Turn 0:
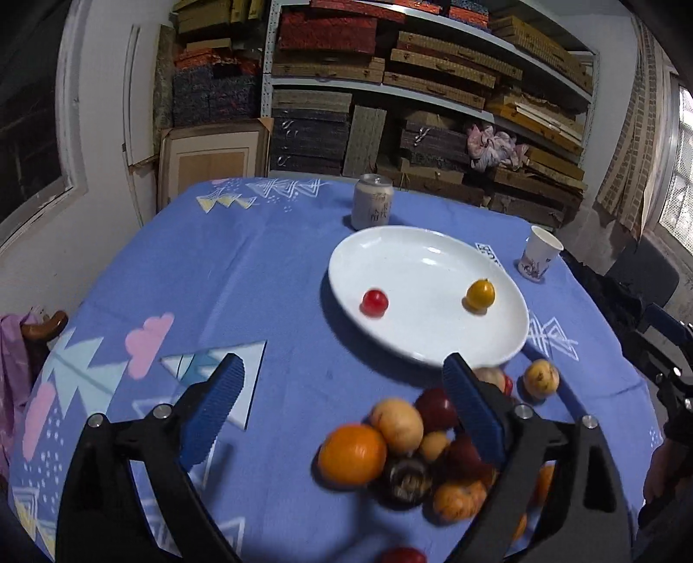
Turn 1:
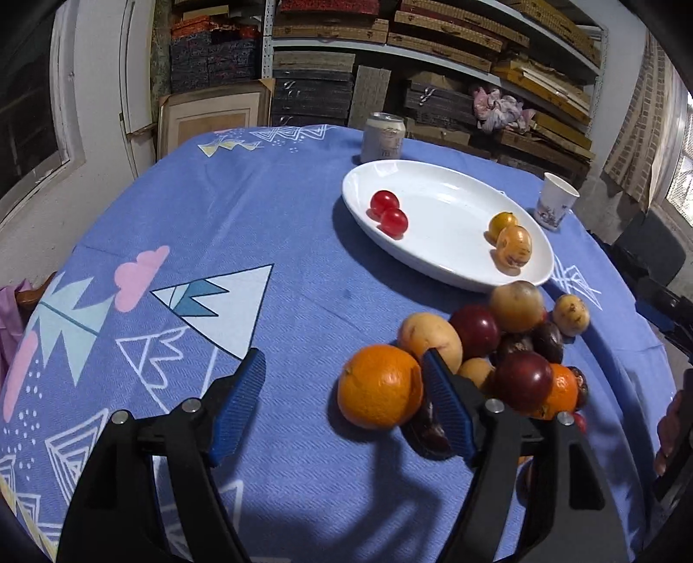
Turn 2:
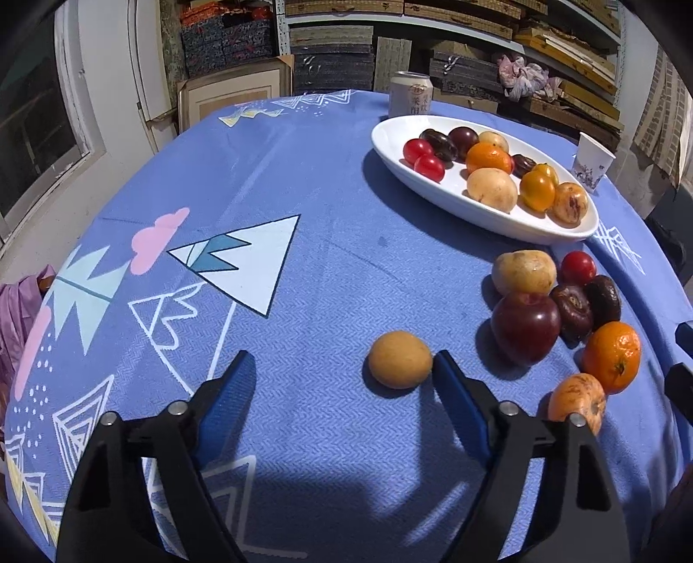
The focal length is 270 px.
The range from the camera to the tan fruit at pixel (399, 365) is 11cm.
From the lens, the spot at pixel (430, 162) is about 20cm away.
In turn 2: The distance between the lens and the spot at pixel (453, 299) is 15cm.
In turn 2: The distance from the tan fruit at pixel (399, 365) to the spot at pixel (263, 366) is 7cm.
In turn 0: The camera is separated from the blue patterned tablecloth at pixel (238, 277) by 32cm.
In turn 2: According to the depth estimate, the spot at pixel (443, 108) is 42cm from the camera.
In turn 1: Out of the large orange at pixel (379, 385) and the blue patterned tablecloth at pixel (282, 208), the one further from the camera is the blue patterned tablecloth.
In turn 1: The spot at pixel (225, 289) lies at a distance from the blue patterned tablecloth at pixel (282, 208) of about 13cm.
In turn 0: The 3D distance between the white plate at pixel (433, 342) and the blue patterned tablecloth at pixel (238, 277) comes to 24cm.
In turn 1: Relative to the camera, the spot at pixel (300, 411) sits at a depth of 14cm.
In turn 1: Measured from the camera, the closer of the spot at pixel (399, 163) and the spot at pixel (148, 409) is the spot at pixel (148, 409).
